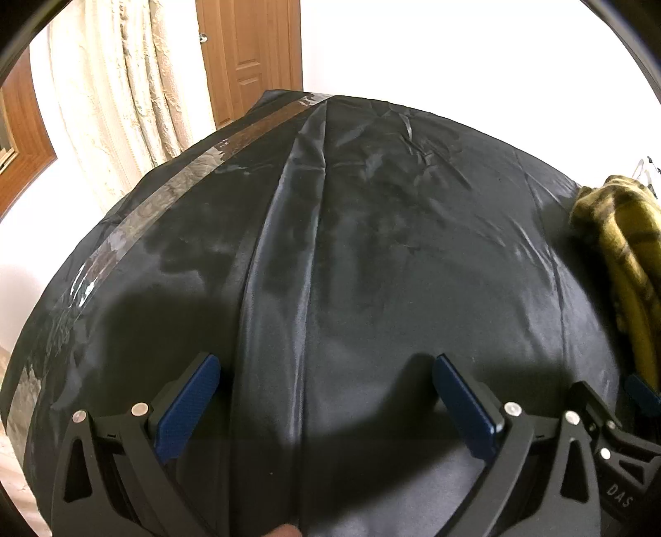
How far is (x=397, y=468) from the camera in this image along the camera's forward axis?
0.083m

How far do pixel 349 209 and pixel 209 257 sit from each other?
0.100 meters

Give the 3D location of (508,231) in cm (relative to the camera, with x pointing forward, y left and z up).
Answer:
(16.8, -15.0, 4.2)

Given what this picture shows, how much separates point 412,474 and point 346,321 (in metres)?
0.081

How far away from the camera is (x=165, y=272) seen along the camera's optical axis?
5.53 inches

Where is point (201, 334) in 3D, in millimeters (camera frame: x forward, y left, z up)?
(118, 65, -27)

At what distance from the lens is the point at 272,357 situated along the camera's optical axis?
0.364ft

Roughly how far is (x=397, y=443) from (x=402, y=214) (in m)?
0.145

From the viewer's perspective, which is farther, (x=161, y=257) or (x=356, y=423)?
(x=161, y=257)

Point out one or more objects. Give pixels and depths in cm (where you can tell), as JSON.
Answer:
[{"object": "sheet", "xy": [372, 269], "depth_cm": 14.3}, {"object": "curtain", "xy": [116, 95]}, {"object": "door", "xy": [252, 54]}]

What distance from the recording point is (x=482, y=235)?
6.40 inches

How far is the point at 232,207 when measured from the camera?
6.90 inches

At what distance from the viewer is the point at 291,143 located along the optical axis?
234 mm

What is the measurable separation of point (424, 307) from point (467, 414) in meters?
0.066

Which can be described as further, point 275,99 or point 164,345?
point 275,99

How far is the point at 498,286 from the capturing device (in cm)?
13.7

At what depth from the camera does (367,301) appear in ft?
0.430

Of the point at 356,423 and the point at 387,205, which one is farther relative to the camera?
the point at 387,205
